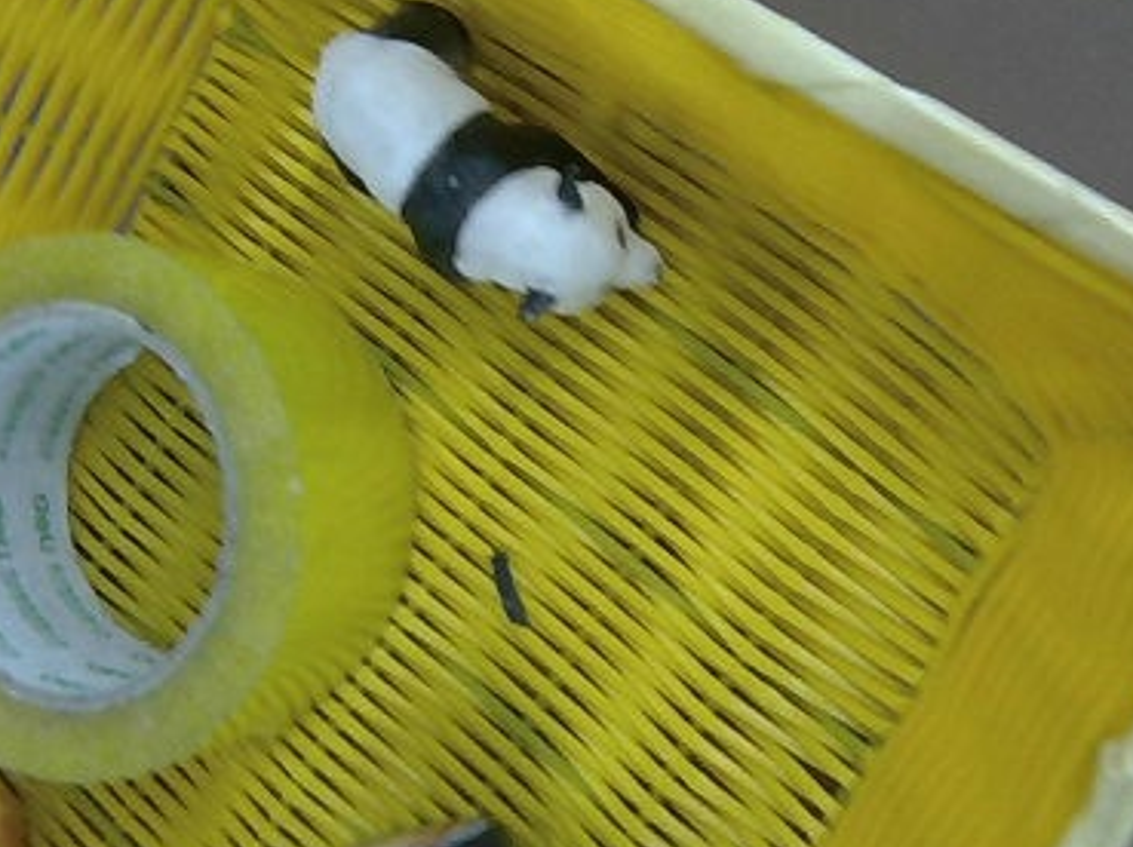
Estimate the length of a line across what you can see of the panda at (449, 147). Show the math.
True size ≈ 7.4 cm
Edges: (345, 35), (594, 302)
Size in pixels = √((594 - 345)² + (302 - 35)²) = 365 px
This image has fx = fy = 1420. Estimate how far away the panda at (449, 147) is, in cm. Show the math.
Depth = focal length · true size / size in pixels = 1420 · 7.4 / 365 = 28.8 cm
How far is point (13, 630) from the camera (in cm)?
30.9
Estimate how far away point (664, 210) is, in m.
0.300
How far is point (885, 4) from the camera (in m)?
0.295
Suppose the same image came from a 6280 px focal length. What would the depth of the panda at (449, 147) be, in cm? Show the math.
Depth = focal length · true size / size in pixels = 6280 · 7.4 / 365 = 127.3 cm
